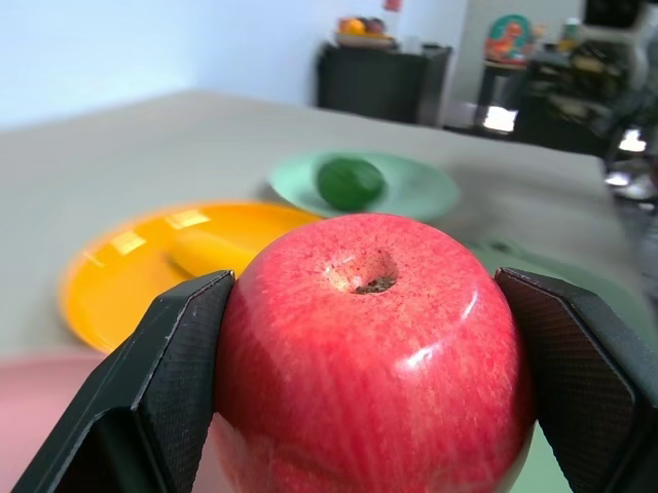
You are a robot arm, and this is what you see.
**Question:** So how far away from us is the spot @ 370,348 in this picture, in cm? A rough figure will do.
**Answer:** The spot @ 370,348 sits about 7 cm away.

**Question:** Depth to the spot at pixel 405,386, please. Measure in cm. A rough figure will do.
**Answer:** Approximately 6 cm.

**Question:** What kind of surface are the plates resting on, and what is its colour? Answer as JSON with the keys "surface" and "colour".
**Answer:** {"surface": "table", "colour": "grey"}

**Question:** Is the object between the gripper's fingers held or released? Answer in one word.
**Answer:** Held

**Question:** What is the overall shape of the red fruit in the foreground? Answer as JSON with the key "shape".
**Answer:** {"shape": "round"}

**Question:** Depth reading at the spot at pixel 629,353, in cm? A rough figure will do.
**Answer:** It's roughly 6 cm from the lens.

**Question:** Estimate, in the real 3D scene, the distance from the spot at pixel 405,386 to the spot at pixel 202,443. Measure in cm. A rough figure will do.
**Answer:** My estimate is 4 cm.

